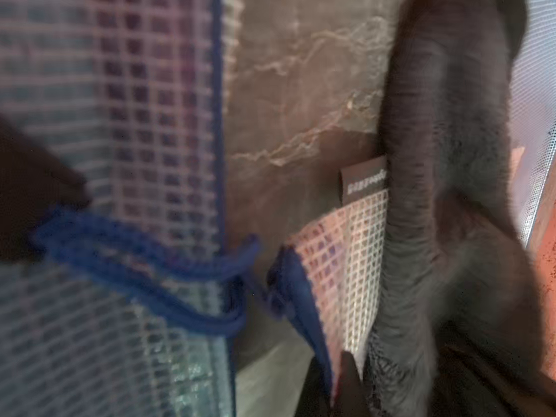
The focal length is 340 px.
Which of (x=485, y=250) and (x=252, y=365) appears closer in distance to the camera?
(x=252, y=365)

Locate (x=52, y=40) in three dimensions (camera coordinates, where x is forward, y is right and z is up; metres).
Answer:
(0.046, -0.028, 0.020)

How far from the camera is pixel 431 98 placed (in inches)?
3.77

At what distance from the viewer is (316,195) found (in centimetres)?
9.3

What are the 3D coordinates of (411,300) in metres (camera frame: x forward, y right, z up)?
(0.115, 0.047, -0.030)

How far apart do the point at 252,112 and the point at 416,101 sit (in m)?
0.05

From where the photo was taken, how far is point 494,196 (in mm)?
122

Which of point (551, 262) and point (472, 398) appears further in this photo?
point (551, 262)

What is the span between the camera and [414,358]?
0.403 feet

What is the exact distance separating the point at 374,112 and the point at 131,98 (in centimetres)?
6.8

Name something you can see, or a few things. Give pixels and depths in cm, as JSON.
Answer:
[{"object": "cloth", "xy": [442, 129], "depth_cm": 10.5}]

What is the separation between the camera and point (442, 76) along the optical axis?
9.5 centimetres

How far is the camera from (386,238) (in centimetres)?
10.8

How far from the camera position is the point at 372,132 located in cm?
10.0

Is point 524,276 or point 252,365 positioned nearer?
point 252,365

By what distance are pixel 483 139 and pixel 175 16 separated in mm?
103

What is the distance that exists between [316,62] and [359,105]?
0.02m

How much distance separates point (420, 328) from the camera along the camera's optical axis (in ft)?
0.41
